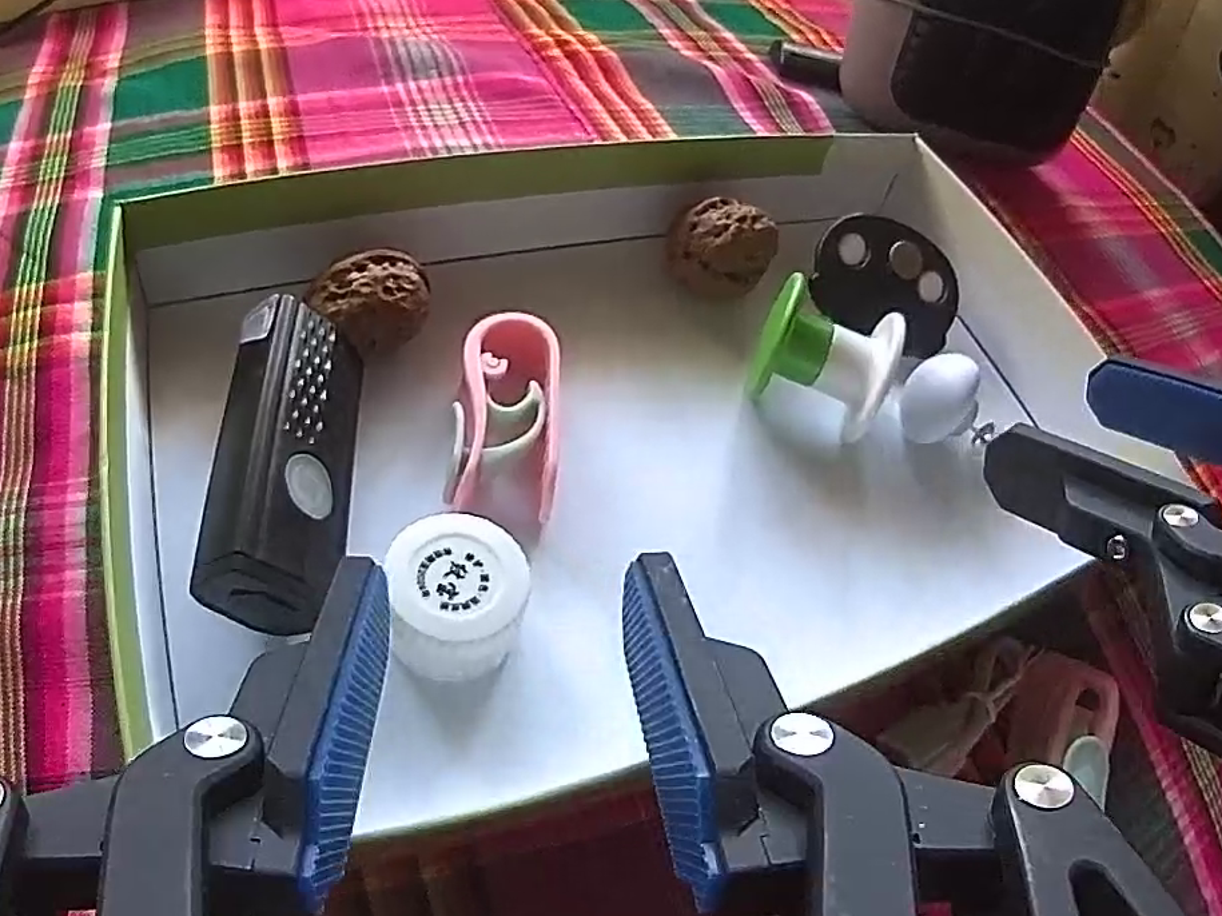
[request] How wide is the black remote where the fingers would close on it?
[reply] ~27 mm
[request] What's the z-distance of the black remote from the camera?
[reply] ~147 mm
